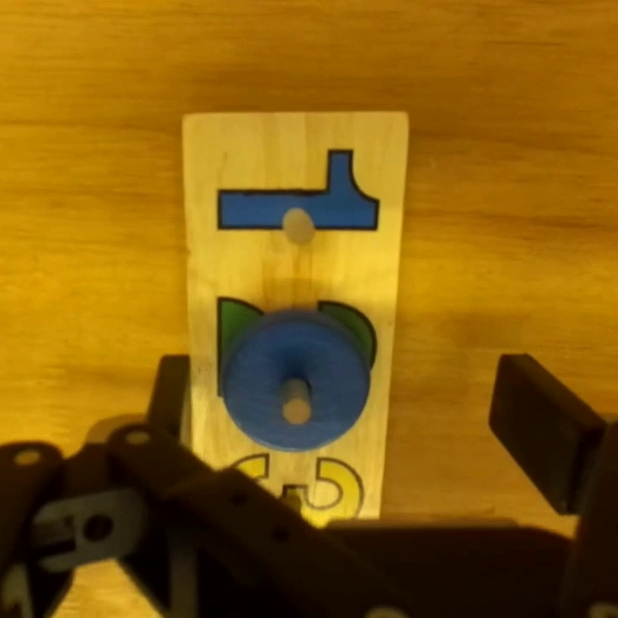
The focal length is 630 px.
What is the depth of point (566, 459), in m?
0.130
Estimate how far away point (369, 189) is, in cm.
16.1
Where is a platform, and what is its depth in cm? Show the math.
Position in the image: (235, 266)
Opposite edges: (188, 318), (395, 318)
Size in pixels = 395 - 188 = 207 px
Actual size ≈ 5.6 cm
Distance = focal length * actual size / size in pixels = 630 * 5.6 / 207 = 17.0 cm
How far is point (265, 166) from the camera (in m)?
0.160
